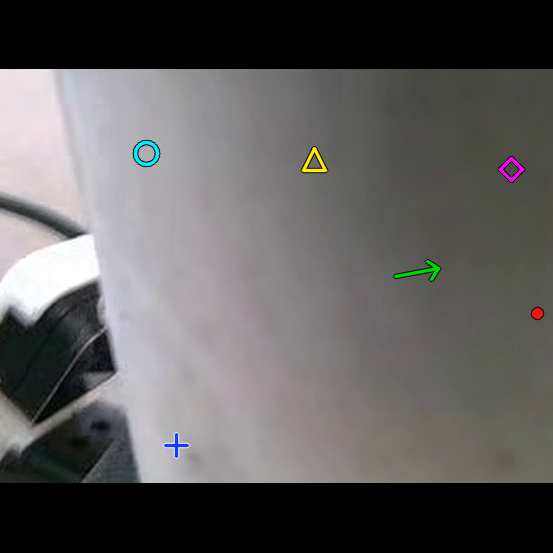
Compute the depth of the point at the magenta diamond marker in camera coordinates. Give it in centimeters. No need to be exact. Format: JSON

{"result_cm": 4}

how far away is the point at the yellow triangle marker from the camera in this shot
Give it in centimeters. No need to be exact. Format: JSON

{"result_cm": 5}

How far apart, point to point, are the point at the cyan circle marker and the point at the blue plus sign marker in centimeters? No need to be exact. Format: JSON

{"result_cm": 3}

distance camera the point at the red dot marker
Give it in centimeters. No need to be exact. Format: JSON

{"result_cm": 5}

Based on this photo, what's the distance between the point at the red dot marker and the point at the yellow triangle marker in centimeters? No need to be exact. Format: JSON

{"result_cm": 2}

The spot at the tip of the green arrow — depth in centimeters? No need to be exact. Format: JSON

{"result_cm": 5}

